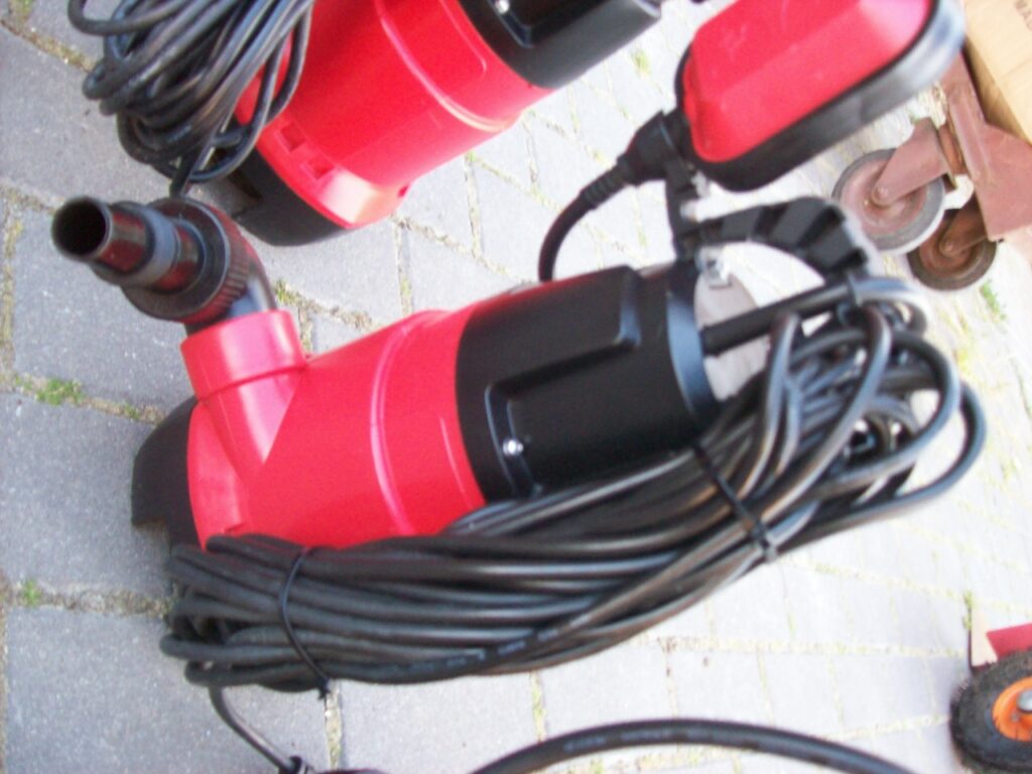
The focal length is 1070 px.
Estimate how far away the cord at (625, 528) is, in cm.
47.8
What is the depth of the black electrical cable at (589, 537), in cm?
47.8
